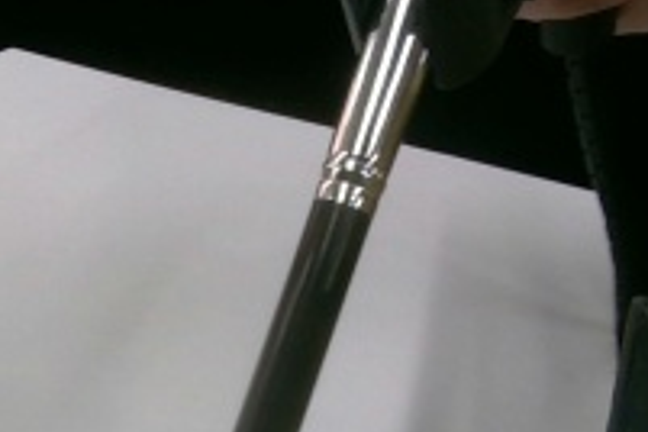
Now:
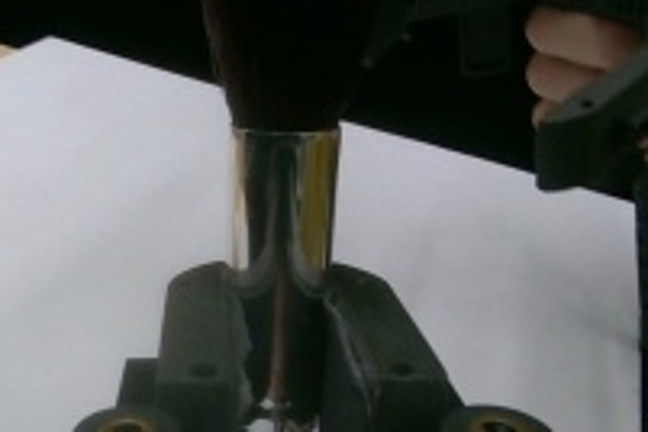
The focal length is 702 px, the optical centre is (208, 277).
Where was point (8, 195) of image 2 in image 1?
out of view
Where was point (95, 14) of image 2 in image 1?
[64, 38]
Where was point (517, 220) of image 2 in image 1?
[484, 213]
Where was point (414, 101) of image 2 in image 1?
hidden
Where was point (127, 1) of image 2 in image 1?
[96, 24]
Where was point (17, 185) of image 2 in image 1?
out of view
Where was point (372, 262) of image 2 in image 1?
hidden
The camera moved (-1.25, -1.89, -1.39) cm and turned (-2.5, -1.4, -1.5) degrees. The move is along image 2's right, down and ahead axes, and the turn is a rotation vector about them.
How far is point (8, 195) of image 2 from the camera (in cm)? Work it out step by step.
Same point in image 1: out of view, so can't triangulate
Depth ~ 41.2 cm
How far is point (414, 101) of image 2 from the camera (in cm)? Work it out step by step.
Same point in image 1: hidden, so can't triangulate
Depth ~ 101.7 cm
